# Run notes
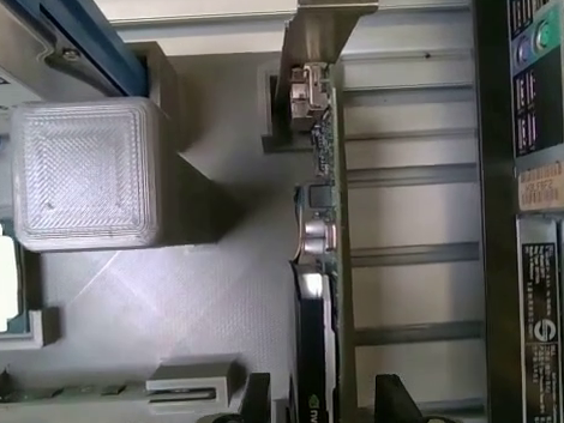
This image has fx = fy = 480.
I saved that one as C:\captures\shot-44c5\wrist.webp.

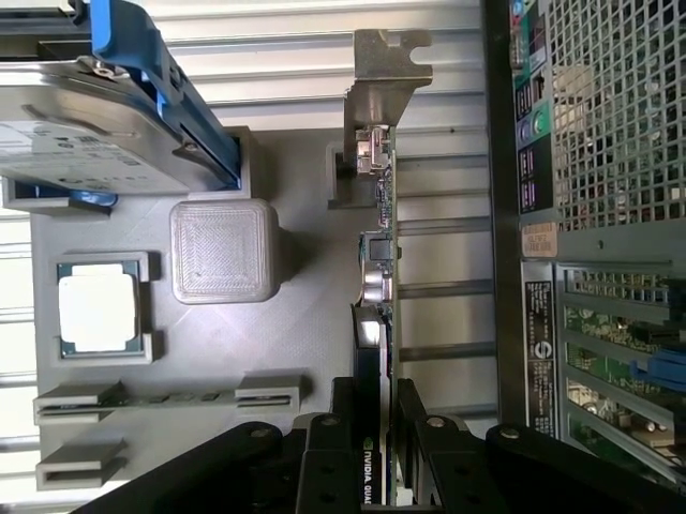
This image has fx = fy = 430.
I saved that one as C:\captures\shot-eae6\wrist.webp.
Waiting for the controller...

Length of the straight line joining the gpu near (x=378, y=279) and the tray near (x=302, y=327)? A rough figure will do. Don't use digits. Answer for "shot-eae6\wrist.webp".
One hundred fourteen millimetres

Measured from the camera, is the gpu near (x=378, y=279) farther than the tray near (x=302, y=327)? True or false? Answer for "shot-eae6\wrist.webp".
False

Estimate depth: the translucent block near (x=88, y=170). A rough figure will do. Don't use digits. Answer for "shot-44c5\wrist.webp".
Eighty-nine millimetres

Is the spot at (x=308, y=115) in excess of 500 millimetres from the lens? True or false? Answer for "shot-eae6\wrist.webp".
False

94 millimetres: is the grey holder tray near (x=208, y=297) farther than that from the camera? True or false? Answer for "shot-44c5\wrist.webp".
True

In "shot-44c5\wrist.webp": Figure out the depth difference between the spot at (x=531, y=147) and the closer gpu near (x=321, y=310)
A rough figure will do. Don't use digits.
Forty-nine millimetres

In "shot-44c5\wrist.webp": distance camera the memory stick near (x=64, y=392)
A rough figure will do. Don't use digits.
Two hundred thirteen millimetres

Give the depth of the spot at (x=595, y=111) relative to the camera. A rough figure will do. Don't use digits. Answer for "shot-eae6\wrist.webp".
One hundred seventy-two millimetres

